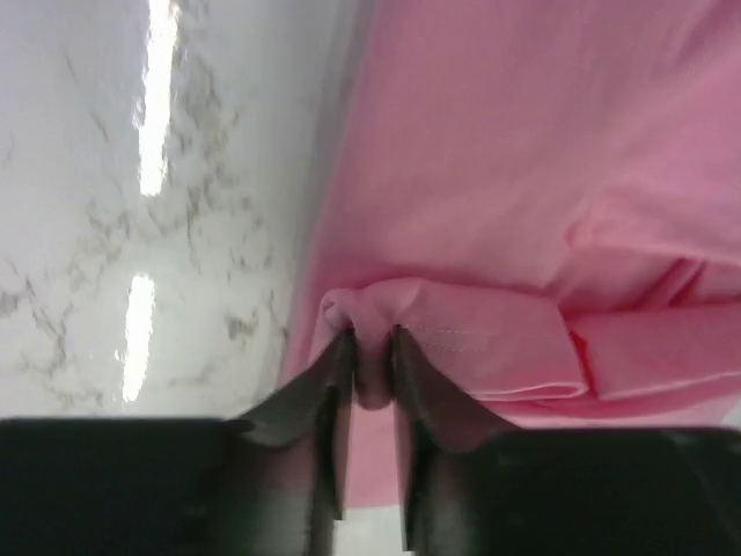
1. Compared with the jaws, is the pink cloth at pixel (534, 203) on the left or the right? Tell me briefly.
The answer is right.
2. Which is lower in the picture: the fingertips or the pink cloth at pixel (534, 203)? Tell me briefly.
The fingertips are lower in the picture.
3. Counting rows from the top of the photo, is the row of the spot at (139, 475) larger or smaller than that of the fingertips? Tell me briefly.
The row number is larger for the spot at (139, 475).
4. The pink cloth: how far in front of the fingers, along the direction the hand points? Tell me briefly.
1.2 in along the approach axis.
